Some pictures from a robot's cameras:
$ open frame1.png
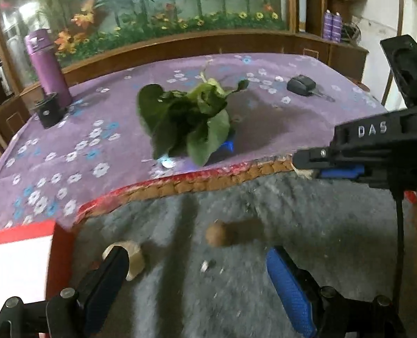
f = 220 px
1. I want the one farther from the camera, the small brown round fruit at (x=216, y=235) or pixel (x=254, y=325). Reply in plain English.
Of the small brown round fruit at (x=216, y=235) and pixel (x=254, y=325), the one farther from the camera is the small brown round fruit at (x=216, y=235).
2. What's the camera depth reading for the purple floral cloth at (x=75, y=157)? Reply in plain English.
The purple floral cloth at (x=75, y=157) sits 10.8 inches from the camera.
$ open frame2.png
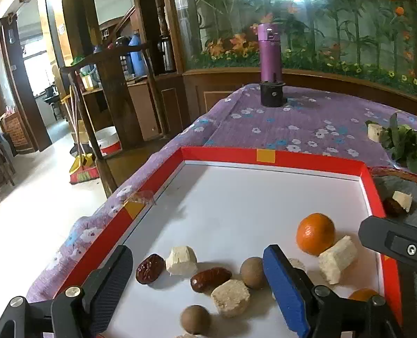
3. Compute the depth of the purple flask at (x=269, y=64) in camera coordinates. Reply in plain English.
The purple flask at (x=269, y=64) is at a depth of 21.1 inches.
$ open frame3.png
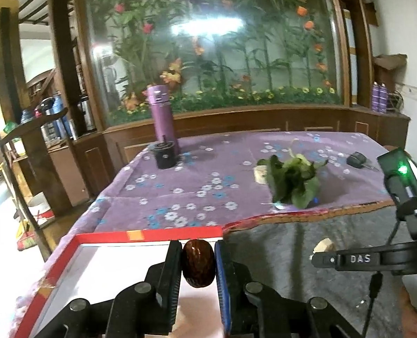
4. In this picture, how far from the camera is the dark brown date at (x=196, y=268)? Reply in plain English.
The estimated depth of the dark brown date at (x=196, y=268) from the camera is 3.9 inches.
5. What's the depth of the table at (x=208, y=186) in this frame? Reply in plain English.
The table at (x=208, y=186) sits 18.6 inches from the camera.
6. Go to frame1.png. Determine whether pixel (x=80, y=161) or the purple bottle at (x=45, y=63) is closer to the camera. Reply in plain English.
The nearer to the camera, of pixel (x=80, y=161) and the purple bottle at (x=45, y=63), is pixel (x=80, y=161).
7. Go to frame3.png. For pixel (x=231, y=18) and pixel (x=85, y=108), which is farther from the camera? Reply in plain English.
In terms of distance to the camera, between pixel (x=231, y=18) and pixel (x=85, y=108) the larger belongs to pixel (x=85, y=108).
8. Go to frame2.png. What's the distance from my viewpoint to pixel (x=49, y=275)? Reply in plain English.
From the lens, pixel (x=49, y=275) is about 6.1 inches away.
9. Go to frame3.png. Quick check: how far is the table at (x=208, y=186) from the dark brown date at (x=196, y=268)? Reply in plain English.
The straight-line distance between the table at (x=208, y=186) and the dark brown date at (x=196, y=268) is 14.8 inches.
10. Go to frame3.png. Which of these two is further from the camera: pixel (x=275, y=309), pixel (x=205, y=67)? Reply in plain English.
For pixel (x=275, y=309) versus pixel (x=205, y=67), the deeper object is pixel (x=205, y=67).
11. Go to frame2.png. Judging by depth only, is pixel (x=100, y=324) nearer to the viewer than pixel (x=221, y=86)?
Yep
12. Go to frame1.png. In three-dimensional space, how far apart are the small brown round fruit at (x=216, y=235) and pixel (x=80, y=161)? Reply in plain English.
The Euclidean distance from the small brown round fruit at (x=216, y=235) to pixel (x=80, y=161) measures 9.0 inches.
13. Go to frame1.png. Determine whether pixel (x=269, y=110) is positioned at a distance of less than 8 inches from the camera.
Nope
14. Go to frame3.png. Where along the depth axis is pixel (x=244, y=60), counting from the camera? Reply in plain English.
The z-distance from the camera to pixel (x=244, y=60) is 51.1 inches.
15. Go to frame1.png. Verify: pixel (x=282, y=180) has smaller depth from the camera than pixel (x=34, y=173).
Yep
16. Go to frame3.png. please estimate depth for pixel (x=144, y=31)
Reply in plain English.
In camera coordinates, pixel (x=144, y=31) has a depth of 46.6 inches.
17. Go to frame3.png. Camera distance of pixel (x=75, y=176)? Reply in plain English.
The estimated depth of pixel (x=75, y=176) from the camera is 50.4 inches.
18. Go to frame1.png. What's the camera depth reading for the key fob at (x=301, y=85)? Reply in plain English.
The z-distance from the camera to the key fob at (x=301, y=85) is 13.9 inches.
